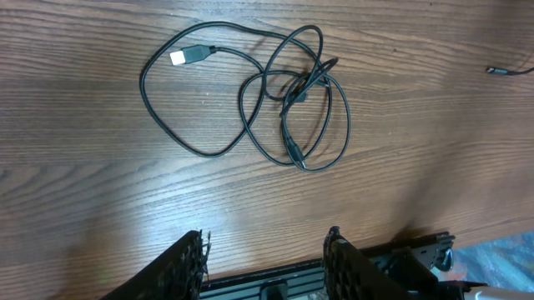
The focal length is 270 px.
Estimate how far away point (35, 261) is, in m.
0.32
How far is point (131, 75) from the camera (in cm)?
28.0
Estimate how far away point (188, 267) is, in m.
0.08
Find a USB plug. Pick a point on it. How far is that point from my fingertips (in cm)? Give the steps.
Where the fingertips would meet: pixel (265, 246), depth ≈ 9.5 cm
USB plug: pixel (192, 54), depth ≈ 28.1 cm
Forward = object depth - fingertip depth = 28.1 - 9.5 = 18.6 cm
Right of the fingertips ≈ -7.8 cm
Down from the fingertips ≈ -13.4 cm
Total distance = √(forward² + right² + down²) = √(18.6² + (-7.8)² + (-13.4)²) = 24.2 cm
